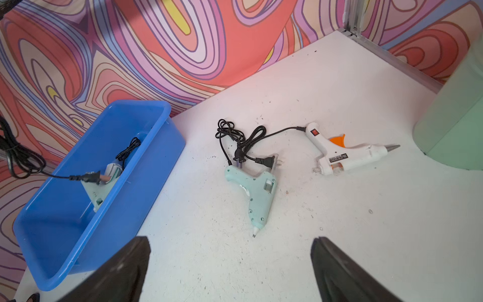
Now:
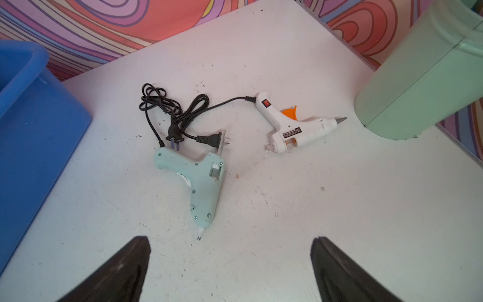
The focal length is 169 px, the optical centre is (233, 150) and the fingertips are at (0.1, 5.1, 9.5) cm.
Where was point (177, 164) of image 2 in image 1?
[240, 178]
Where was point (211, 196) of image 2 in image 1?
[264, 204]
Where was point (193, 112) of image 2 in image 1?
[253, 140]
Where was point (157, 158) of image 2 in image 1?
[226, 173]
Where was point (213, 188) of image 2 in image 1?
[266, 198]
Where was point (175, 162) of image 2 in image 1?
[238, 176]
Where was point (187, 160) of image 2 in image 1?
[247, 176]
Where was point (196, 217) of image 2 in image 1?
[252, 219]
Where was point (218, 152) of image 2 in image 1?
[271, 171]
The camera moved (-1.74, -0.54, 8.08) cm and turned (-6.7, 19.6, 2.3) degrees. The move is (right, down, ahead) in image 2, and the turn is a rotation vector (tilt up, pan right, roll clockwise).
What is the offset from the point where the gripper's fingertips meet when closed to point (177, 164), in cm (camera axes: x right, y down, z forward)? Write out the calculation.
Same point in image 1: (240, 178)
Lens distortion: small
With the camera's turn undone = (240, 178) rotated by (6.7, -19.6, -2.3) degrees = (182, 159)
Shift in x = 182 - 177 = 5 px, too small to triangulate
Depth ~ 26.4 cm
Right of the camera ~ -8.7 cm
Down from the camera ~ 2.0 cm
Offset = (right, down, depth) - fingertips = (-8.7, 2.0, 26.4) - (0.1, 5.1, 9.5) = (-8.8, -3.1, 16.9) cm
Between the fingers? no
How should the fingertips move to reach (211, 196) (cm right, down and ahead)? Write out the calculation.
Same point in image 1: (264, 204)
Lens distortion: small
With the camera's turn undone = (264, 204) rotated by (6.7, -19.6, -2.3) degrees = (207, 182)
Shift in y = 182 - 196 = -14 px
Pixels from centre = 182 - 150 = 32 px
Depth = (focal length * move down - pixels from centre * move ahead) / shift = (169 * (-0.54) - 32 * 8.08) / (-14) = (-91.26 - 258.56) / (-14) = -349.82 / (-14) = 25.0 cm
Right of the camera ~ -3.3 cm
Down from the camera ~ 6.2 cm
Offset = (right, down, depth) - fingertips = (-3.3, 6.2, 25.0) - (0.1, 5.1, 9.5) = (-3.4, 1.1, 15.5) cm
Between the fingers? no
